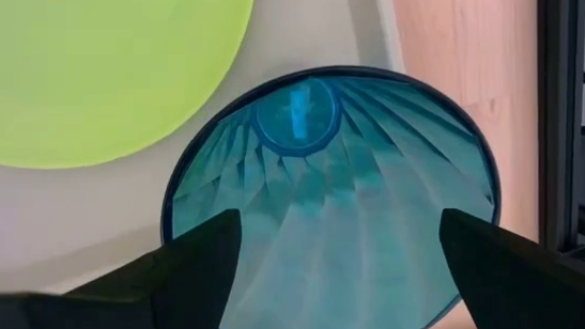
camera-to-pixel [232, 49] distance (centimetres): 20.7
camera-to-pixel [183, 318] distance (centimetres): 6.9
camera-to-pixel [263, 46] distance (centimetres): 22.5
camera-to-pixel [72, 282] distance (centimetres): 25.6
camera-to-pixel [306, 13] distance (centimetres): 22.1
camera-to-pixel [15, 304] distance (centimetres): 3.5
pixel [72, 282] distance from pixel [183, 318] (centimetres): 23.9
